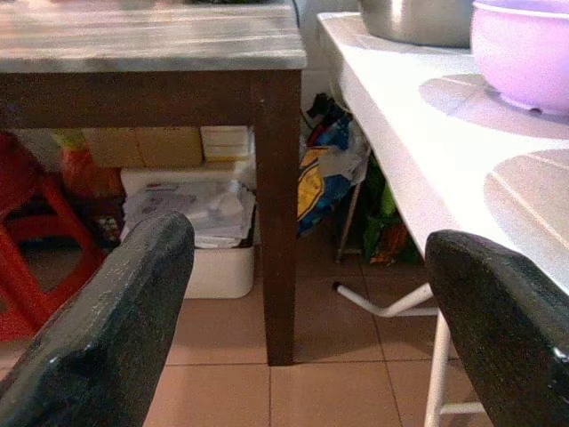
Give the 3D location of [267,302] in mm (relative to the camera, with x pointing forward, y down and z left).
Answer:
(693, 173, 41)

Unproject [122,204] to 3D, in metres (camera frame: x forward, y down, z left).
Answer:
(1.070, -0.022, 0.495)

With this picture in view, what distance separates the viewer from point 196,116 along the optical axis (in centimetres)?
44.5

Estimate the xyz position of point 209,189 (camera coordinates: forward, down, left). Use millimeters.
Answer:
(950, -59, 208)

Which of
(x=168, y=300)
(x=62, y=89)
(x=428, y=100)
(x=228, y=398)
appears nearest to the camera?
(x=168, y=300)

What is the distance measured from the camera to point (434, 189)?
0.184 meters

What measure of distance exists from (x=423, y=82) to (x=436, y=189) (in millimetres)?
178

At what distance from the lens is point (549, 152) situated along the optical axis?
0.686 feet

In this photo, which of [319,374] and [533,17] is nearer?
[533,17]

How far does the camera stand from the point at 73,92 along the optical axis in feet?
1.357

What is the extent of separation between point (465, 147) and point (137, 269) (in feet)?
0.675

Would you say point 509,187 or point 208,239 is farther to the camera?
point 208,239

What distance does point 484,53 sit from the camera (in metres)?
0.255

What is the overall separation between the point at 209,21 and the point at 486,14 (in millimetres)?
407

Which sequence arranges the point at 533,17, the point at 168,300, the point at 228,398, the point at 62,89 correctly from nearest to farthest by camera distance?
1. the point at 168,300
2. the point at 533,17
3. the point at 62,89
4. the point at 228,398

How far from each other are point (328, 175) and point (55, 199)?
0.660m

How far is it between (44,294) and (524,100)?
954mm

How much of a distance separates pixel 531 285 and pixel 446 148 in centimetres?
16.4

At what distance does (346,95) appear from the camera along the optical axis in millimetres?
393

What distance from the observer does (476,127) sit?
238 millimetres

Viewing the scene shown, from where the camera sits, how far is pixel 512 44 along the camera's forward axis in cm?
23.0

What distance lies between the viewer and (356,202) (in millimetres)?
954

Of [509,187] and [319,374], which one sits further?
[319,374]
